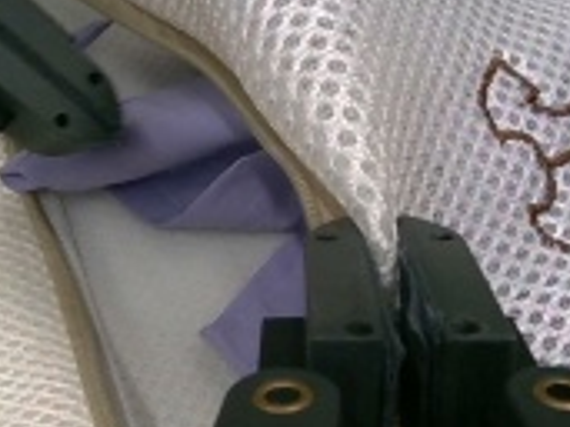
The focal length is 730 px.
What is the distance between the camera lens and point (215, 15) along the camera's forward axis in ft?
0.539

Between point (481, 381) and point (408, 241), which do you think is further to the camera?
point (408, 241)

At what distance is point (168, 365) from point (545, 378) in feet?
0.436

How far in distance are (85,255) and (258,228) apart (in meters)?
0.051

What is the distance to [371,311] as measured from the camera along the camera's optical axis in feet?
0.271

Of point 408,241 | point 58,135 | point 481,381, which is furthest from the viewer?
point 58,135

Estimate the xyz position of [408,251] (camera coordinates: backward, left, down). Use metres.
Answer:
(-0.102, -0.017, 0.005)

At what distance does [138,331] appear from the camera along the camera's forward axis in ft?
0.636

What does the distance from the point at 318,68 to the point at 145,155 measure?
7.7cm

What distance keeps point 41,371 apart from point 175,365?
0.033 meters

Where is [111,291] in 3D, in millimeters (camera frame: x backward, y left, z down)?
(-200, 47, 22)

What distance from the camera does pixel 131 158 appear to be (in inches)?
7.80

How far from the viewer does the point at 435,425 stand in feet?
0.255

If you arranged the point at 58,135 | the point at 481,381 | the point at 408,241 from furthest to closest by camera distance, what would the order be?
the point at 58,135 > the point at 408,241 > the point at 481,381

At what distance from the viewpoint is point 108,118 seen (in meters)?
0.185

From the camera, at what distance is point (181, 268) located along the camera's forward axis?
200mm

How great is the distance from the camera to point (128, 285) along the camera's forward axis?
0.200 metres

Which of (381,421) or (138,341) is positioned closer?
(381,421)

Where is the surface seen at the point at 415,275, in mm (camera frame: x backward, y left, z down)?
(-93, -17, 8)

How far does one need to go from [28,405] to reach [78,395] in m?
0.012

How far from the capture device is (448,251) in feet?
0.329

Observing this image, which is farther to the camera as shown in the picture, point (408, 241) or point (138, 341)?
point (138, 341)

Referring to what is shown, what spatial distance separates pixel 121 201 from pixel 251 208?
43mm
